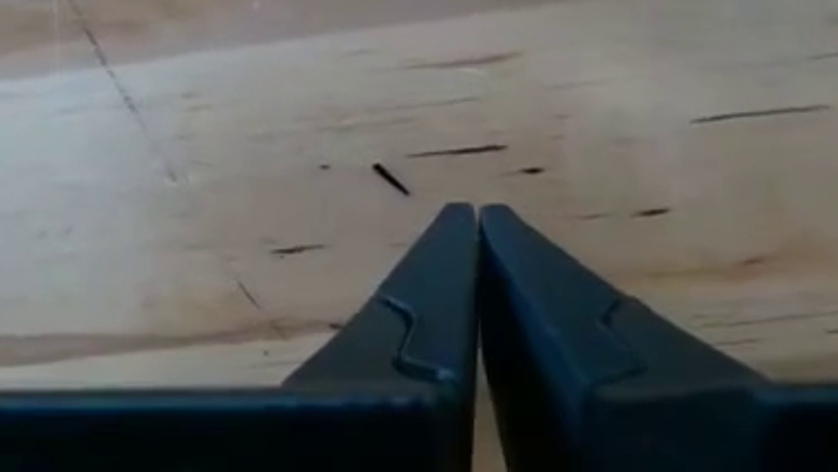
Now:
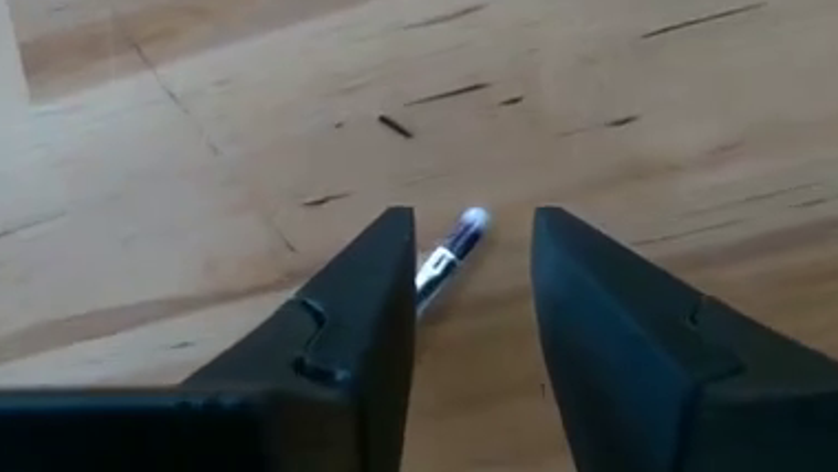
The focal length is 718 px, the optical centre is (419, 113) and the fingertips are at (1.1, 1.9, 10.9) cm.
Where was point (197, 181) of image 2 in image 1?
[145, 208]
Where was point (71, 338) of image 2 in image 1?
out of view
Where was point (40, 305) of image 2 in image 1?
out of view
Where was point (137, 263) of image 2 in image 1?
[55, 289]
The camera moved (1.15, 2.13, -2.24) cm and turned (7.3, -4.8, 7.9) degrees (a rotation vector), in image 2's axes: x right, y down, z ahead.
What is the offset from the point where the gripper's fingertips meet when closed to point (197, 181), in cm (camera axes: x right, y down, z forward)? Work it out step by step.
Match in image 1: (145, 208)
Lens distortion: small
With the camera's turn undone = (145, 208) rotated by (-7.3, 4.8, -7.9) degrees = (227, 332)
Parallax in y = 332 − 181 = 151 px
Pixels from centre = 332 − 113 = 219 px
Depth = (focal length × move down − pixels from centre × move ahead) / parallax = (718 × 2.13 − 219 × (-2.24)) / 151 = (1529.34 − (-490.56)) / 151 = 2019.9 / 151 = 13.4 cm
Right of the camera = (x − centre x) × depth / focal length = (197 − 419) × 13.4 / 718 = -4.1 cm
Down from the camera = (y − centre y) × depth / focal length = (181 − 113) × 13.4 / 718 = 1.3 cm
From the fingertips = (right, down, depth) − fingertips = (-4.1, 1.3, 13.4) − (1.1, 1.9, 10.9) = (-5.2, -0.6, 2.5) cm
Between the fingers? no
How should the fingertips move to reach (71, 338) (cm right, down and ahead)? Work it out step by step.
Match in image 1: out of view, so can't triangulate
Estimated depth ≈ 13.7 cm
Right of the camera = (x − centre x) × depth / focal length = (71 − 419) × 13.7 / 718 = -6.6 cm
Down from the camera = (y − centre y) × depth / focal length = (338 − 113) × 13.7 / 718 = 4.3 cm
From the fingertips = (right, down, depth) − fingertips = (-6.6, 4.3, 13.7) − (1.1, 1.9, 10.9) = (-7.7, 2.4, 2.8) cm
Between the fingers? no
